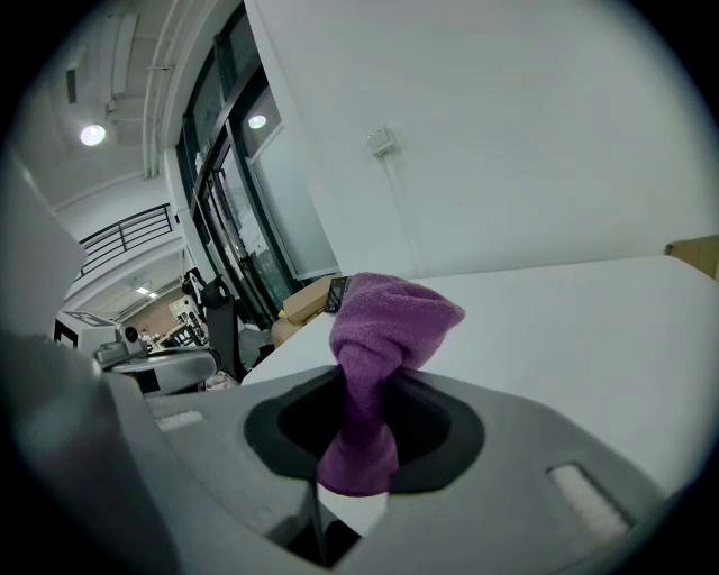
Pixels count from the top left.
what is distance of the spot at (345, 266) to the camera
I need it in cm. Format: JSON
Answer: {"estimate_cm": 80.3}
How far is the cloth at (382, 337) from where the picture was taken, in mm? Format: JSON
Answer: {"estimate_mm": 89}
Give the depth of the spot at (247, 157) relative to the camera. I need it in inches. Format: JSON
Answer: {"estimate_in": 50.4}
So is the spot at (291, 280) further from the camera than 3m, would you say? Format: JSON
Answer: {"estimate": false}
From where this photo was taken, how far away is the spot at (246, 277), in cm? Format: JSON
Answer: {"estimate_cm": 213.3}
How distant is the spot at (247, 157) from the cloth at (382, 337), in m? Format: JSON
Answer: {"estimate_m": 2.107}
